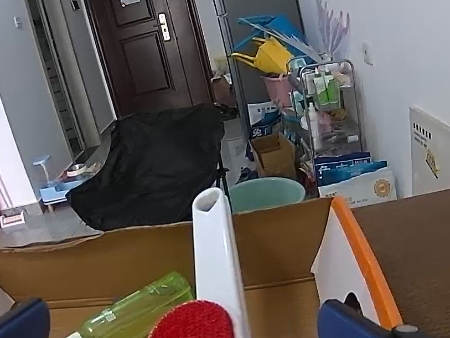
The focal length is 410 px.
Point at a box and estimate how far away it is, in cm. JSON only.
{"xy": [274, 151], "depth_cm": 217.8}
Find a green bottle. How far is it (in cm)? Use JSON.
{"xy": [117, 331], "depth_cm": 27.8}
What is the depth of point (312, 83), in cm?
163.2
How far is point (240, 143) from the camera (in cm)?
292.7
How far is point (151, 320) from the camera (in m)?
0.29
